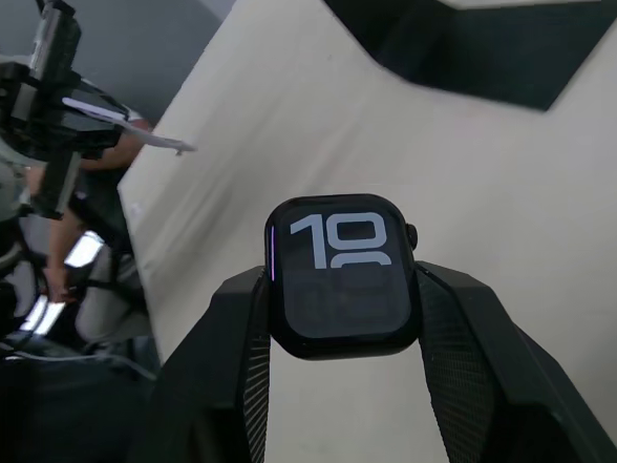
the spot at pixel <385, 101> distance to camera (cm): 27.7
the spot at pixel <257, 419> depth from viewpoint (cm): 6.8
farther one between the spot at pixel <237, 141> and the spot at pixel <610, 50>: spot at pixel <237, 141>
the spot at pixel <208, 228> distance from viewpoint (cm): 38.4
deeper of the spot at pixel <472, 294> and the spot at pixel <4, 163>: spot at pixel <4, 163>
